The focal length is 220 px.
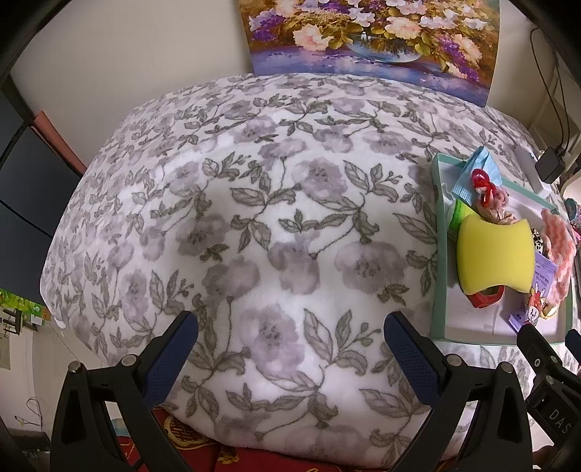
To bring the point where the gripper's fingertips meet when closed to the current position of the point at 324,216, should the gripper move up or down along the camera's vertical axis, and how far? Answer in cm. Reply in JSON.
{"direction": "up", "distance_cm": 7.2}

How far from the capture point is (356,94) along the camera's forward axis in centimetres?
33.5

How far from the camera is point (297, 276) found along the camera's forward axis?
0.735 feet

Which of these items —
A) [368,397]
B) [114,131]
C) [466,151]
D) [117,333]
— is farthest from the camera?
[114,131]

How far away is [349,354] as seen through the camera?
0.611ft

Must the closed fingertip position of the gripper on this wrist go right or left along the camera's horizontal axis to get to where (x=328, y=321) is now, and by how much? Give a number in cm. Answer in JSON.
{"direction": "right", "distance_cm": 3.7}

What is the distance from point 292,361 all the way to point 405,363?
0.134 meters

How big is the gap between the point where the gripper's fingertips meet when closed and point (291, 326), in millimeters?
84

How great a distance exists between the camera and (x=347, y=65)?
35.7cm

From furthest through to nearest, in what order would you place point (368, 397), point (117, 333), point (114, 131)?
point (114, 131), point (117, 333), point (368, 397)

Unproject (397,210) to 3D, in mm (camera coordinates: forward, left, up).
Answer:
(236, -125, 46)

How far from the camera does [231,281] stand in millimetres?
232

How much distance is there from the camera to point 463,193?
0.665ft

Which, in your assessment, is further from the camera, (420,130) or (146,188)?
(146,188)

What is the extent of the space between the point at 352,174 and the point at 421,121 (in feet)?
0.645

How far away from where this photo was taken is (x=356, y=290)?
20.9 cm

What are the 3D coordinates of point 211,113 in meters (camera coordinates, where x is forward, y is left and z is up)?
(0.378, 0.162, 0.280)

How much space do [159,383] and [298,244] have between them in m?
0.192

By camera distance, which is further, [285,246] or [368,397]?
[285,246]

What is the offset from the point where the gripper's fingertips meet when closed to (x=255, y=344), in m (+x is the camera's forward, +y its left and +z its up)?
(0.072, 0.033, -0.058)

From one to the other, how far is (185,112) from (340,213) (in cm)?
43.8

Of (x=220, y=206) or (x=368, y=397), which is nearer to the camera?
(x=368, y=397)

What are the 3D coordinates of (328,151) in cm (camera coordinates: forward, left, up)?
(28.3, -5.4, 13.4)

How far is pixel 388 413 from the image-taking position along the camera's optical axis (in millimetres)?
155

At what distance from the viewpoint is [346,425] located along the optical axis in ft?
0.516

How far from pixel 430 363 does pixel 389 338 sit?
3.7 cm

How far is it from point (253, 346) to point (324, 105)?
367mm
